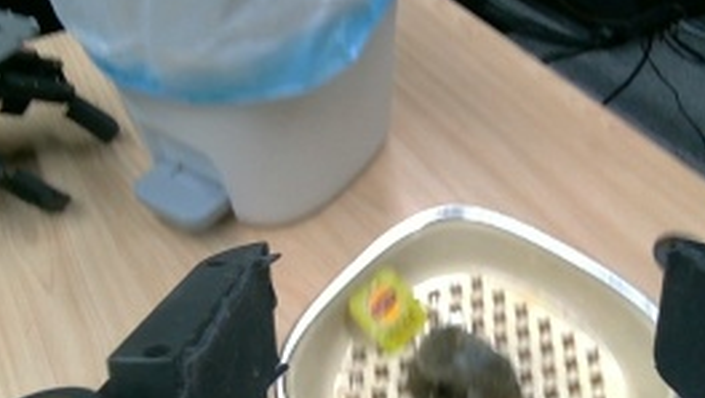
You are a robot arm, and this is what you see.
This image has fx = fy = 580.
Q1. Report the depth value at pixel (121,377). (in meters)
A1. approximately 0.067 meters

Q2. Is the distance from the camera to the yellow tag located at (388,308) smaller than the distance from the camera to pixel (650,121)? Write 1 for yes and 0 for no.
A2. 1

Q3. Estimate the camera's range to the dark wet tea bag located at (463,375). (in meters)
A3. approximately 0.234 meters

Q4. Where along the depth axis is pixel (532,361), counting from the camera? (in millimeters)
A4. approximately 245 millimeters

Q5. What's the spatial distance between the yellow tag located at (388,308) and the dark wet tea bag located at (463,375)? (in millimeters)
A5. approximately 43 millimeters

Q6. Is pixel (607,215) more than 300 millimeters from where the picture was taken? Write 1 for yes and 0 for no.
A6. 1

